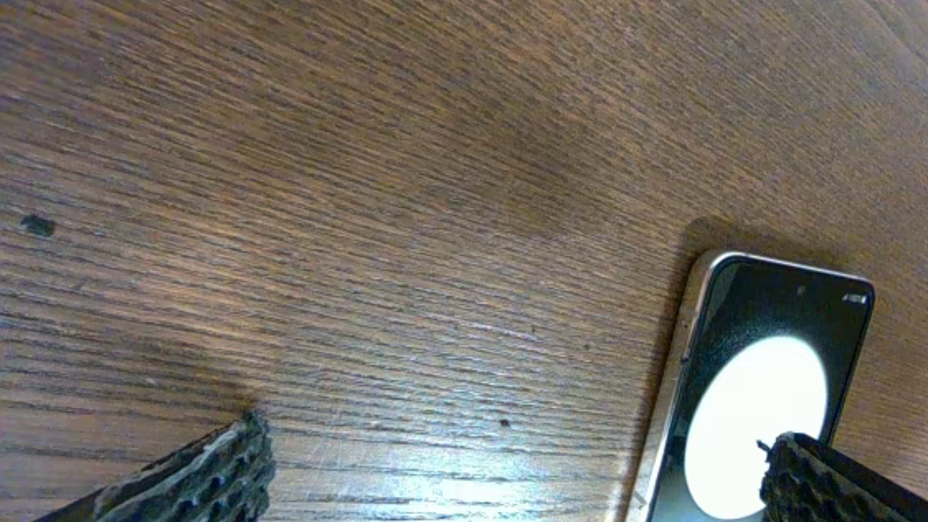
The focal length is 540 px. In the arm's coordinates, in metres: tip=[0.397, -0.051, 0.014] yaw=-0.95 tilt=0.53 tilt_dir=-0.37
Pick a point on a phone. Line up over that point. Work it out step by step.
Phone: at (771, 322)
Where the gripper would land: (470, 399)
Gap right in the picture ≈ 0.084 m
Gap up in the picture ≈ 0.010 m
Picture right, in the arm's axes = (cos(yaw), sin(yaw)) = (cos(-0.95), sin(-0.95)) = (0.582, -0.813)
Picture up, in the arm's axes = (-sin(yaw), cos(yaw)) = (0.813, 0.582)
Move = gap right × picture right + gap up × picture up = 0.084 × (0.582, -0.813) + 0.010 × (0.813, 0.582) = (0.057, -0.062) m
Goal = tip + move = (0.397, -0.051) + (0.057, -0.062) = (0.454, -0.113) m
Distance to move = √(0.057² + (-0.062)²) = 0.084 m
Lined up before the move (within 0.02 m)? 0.084 ≥ 0.02, so no
